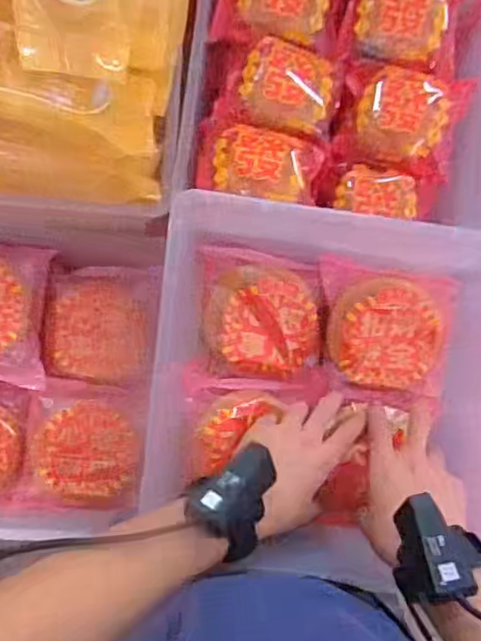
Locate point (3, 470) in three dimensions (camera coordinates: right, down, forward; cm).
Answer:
(-24.3, 15.4, 61.3)

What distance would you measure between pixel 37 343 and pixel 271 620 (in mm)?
381

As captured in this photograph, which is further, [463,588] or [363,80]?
[363,80]

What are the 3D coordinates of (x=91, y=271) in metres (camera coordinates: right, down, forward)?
(-0.161, -0.052, 0.669)

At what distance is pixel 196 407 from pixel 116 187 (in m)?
0.211

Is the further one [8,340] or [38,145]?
[8,340]

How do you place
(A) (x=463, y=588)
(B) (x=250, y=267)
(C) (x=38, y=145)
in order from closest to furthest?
(A) (x=463, y=588), (C) (x=38, y=145), (B) (x=250, y=267)

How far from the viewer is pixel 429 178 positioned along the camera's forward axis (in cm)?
60.5

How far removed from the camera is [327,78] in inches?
22.98

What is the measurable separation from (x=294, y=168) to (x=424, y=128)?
142 mm

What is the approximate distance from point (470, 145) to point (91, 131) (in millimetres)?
365

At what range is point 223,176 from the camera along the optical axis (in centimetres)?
53.8

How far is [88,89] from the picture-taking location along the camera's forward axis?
47.9 centimetres

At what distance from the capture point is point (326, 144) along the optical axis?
0.586 m

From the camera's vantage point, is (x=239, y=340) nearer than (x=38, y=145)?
No

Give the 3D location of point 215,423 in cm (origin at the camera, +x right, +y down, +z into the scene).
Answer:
(-2.3, 9.4, 54.6)

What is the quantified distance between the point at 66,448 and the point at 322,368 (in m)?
0.270

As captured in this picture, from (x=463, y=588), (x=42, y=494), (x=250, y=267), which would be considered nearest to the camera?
(x=463, y=588)

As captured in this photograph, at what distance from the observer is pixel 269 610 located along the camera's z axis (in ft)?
1.260

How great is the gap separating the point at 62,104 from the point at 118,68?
5.4 cm

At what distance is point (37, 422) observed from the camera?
62.2 cm

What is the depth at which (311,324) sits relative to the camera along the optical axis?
58.2 cm

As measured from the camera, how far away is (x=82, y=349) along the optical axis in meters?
0.647
